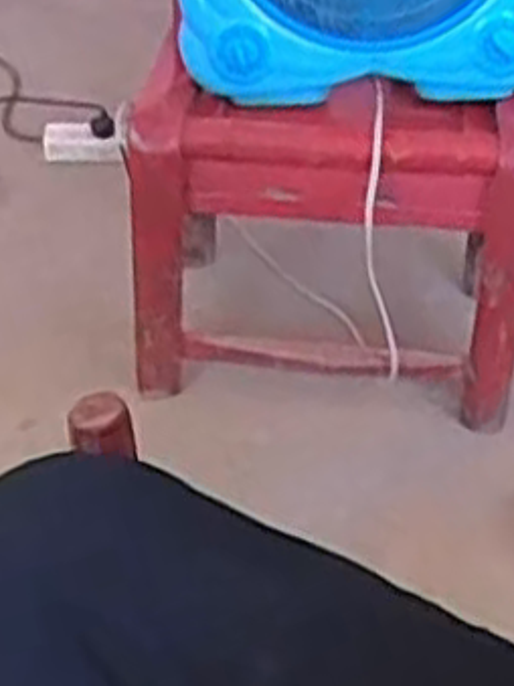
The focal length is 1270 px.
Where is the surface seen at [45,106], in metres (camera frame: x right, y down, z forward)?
(-0.289, -0.327, 1.803)

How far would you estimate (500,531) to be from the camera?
3.883 ft

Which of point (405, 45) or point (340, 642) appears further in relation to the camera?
point (405, 45)

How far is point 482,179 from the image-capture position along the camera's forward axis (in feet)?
3.839

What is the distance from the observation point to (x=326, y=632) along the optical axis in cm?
44.2

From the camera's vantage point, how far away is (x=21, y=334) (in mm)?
1402

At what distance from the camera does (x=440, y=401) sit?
50.74 inches

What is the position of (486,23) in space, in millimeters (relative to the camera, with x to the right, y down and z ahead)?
(212, -296, 1163)

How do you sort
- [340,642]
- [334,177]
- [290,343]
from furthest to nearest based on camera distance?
[290,343], [334,177], [340,642]

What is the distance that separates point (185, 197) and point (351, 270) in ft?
0.824

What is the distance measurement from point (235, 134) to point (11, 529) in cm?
71.7

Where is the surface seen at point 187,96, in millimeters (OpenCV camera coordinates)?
(-65, -235, 1230)

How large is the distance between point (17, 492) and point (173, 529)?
0.065 metres

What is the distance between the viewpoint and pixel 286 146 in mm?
1160

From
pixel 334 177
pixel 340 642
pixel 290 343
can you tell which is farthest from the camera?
pixel 290 343

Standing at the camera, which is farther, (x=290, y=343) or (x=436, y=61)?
(x=290, y=343)

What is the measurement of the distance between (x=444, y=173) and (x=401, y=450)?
282mm

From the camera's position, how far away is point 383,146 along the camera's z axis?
1.160 m

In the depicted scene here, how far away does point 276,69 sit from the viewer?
1.200m

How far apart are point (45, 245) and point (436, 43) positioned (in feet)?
1.854

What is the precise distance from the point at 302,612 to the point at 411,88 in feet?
2.780

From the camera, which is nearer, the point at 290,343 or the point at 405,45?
the point at 405,45

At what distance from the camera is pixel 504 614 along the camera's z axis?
1101 mm
